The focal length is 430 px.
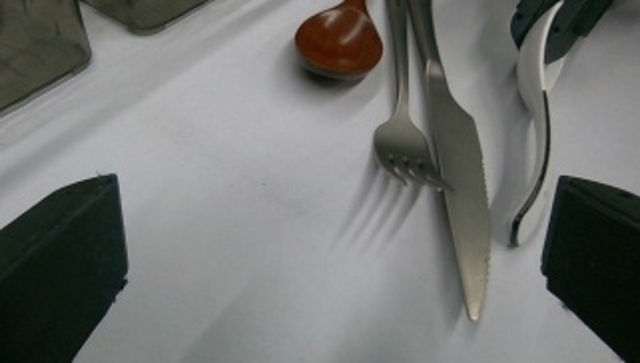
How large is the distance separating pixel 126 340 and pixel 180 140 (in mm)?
76

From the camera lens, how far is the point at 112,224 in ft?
0.27

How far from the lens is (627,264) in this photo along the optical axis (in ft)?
0.23

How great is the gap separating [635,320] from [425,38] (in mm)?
187

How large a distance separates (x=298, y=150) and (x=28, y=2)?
112mm

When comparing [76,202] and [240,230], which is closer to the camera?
[76,202]

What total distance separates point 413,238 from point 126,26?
0.17 metres

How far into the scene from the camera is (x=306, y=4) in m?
0.24

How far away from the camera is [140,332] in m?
0.12

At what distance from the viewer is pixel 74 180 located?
0.15m

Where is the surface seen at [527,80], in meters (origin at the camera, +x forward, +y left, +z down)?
(0.204, -0.096, -0.047)

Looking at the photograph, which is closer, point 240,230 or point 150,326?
point 150,326

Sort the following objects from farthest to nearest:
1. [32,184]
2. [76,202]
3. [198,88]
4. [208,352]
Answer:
[198,88], [32,184], [208,352], [76,202]

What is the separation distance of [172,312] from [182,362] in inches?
0.58

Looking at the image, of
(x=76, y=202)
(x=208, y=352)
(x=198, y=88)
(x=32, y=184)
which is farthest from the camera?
(x=198, y=88)

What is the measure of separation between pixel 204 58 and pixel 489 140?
13.6 centimetres

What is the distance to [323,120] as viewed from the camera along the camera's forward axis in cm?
18.6

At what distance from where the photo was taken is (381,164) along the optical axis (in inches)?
6.79

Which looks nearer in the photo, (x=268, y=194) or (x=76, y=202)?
(x=76, y=202)

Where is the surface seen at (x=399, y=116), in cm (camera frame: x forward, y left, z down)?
(19.3, -3.5, -2.9)

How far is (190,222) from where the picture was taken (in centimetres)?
14.6

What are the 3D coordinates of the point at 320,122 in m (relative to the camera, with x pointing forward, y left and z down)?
(0.186, 0.000, -0.025)

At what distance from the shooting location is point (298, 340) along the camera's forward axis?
129 millimetres
